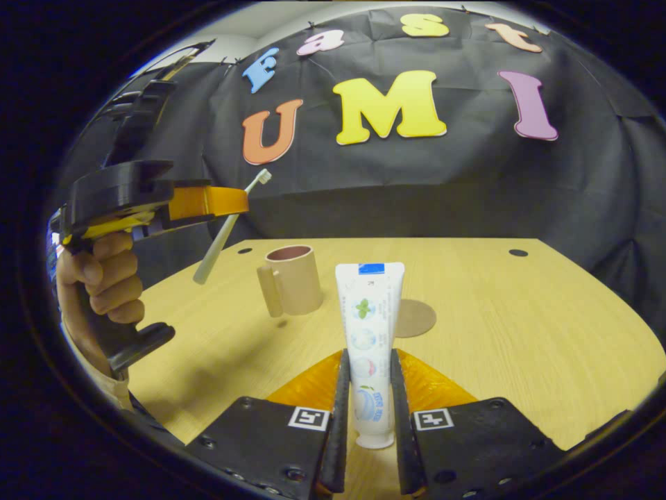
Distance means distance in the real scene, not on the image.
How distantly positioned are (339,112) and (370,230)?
49.0 cm

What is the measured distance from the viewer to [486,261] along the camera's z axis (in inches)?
16.25

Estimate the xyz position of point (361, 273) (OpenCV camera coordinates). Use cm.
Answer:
(1.4, 1.4, 11.4)

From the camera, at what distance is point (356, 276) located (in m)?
0.11

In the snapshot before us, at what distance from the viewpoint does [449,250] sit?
51.3 centimetres

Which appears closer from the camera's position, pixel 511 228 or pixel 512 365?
pixel 512 365

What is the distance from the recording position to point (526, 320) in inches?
8.17

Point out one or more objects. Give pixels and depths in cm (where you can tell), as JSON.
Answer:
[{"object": "desk", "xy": [540, 326], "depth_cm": 18.4}, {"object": "white toothpaste tube", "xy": [369, 312], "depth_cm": 11.3}, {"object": "toothbrush", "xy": [227, 226]}, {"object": "round brown coaster", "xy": [416, 318], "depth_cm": 28.7}, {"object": "beige cup", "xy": [295, 278], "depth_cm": 32.0}]

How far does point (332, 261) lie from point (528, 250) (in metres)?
0.53

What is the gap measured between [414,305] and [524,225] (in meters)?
0.50

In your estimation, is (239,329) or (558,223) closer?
(239,329)

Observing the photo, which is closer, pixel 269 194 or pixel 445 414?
pixel 445 414

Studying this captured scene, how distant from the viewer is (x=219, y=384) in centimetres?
19.9

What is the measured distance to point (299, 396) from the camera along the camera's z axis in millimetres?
81

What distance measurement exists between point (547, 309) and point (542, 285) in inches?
3.50

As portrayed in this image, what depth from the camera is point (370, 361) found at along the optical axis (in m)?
0.11

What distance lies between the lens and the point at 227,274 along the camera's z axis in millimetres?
544

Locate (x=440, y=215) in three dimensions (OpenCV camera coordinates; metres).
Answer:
(0.310, -0.118, 0.594)
